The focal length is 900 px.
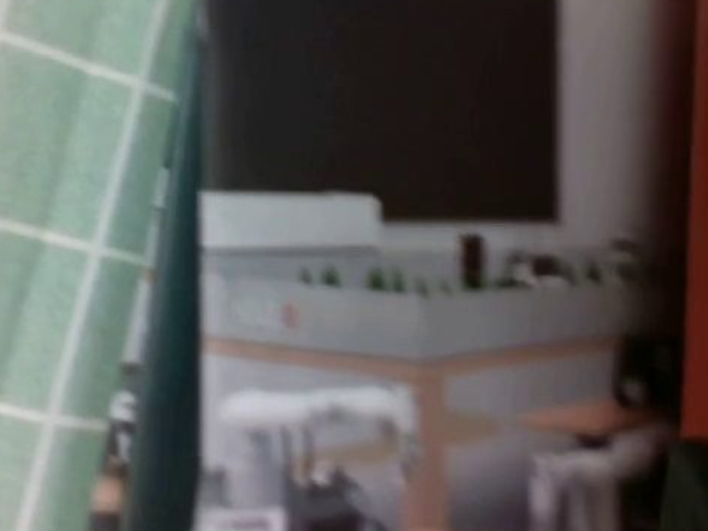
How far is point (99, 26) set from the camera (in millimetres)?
236

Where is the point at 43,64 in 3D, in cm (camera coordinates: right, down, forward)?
(-7.8, -5.1, 23.1)

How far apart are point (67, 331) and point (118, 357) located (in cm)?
1.5

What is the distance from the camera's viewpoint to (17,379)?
0.767 feet

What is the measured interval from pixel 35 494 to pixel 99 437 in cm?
2.1

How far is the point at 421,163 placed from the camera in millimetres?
165

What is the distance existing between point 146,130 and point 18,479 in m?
0.097

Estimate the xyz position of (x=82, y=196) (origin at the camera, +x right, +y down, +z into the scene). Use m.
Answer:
(-0.071, -0.018, 0.237)

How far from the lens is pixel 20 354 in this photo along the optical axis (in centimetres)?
23.4

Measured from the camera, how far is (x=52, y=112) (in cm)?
23.3

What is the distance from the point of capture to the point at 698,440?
0.111 metres

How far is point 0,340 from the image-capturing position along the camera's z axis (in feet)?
0.759

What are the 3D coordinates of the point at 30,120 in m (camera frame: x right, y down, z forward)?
(-0.082, -0.037, 0.231)

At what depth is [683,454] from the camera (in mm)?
107

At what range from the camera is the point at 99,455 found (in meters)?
0.244

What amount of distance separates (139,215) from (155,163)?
1.5 cm

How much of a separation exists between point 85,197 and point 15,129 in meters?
0.024

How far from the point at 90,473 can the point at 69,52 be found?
111 millimetres
